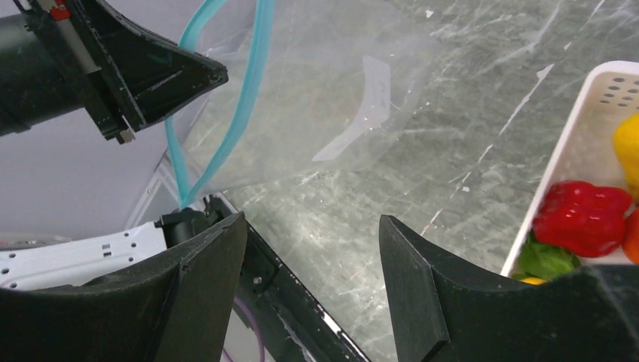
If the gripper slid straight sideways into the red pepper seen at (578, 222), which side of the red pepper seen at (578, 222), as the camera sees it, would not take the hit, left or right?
Right

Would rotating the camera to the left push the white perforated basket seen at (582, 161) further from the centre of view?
Yes

